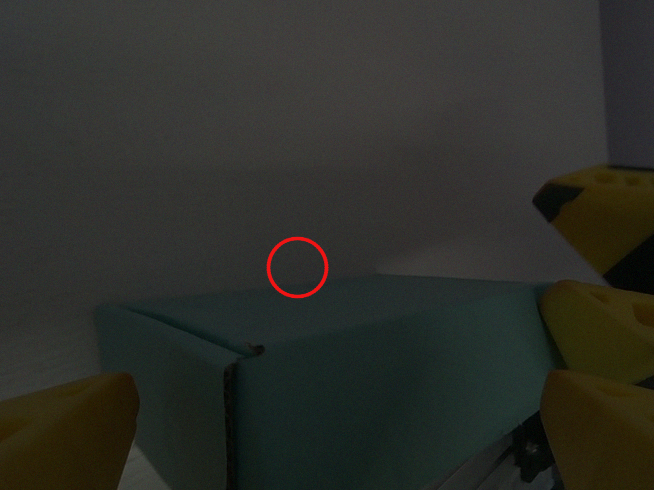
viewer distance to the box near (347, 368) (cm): 8.9
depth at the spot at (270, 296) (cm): 15.3
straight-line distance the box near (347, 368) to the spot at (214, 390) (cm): 2.9
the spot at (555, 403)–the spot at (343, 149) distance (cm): 17.2
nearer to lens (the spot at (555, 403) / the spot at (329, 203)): spot at (555, 403)
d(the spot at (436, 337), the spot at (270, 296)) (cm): 6.8
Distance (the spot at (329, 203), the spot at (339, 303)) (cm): 10.3
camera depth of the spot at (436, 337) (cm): 10.8
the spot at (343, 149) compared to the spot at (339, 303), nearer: spot at (339, 303)
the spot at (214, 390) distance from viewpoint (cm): 7.8
